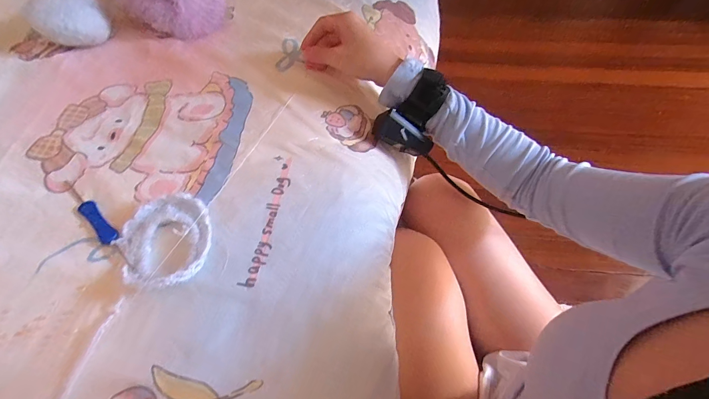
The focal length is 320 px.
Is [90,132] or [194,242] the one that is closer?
[194,242]

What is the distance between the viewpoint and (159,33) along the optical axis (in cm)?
46.1

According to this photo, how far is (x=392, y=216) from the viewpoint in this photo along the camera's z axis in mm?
355

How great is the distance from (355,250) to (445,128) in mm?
170

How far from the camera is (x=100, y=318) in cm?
26.9

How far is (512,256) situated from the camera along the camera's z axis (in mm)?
448

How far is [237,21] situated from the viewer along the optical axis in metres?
0.481

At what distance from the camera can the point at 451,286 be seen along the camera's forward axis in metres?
0.401

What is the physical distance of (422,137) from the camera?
1.235 feet

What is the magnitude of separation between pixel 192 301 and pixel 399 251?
232mm

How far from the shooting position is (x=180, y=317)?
0.862ft

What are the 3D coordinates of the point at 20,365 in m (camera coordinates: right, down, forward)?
(-0.266, 0.132, 0.255)

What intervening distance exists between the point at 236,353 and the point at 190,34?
442 millimetres

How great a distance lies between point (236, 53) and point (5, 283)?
13.52 inches

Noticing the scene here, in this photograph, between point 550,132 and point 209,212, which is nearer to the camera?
point 209,212

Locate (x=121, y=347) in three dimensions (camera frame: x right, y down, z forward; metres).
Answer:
(-0.185, 0.118, 0.254)

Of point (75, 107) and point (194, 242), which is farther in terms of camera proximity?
point (75, 107)

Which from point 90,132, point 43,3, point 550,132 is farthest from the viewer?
point 550,132

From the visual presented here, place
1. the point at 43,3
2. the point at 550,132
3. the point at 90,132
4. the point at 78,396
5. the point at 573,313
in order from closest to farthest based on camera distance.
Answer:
the point at 78,396 → the point at 573,313 → the point at 90,132 → the point at 43,3 → the point at 550,132

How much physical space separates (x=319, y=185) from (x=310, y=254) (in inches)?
2.93

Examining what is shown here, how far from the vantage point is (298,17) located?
0.465m

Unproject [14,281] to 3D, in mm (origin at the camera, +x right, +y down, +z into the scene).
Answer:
(-308, 74, 290)

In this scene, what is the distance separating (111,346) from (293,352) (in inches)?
5.74
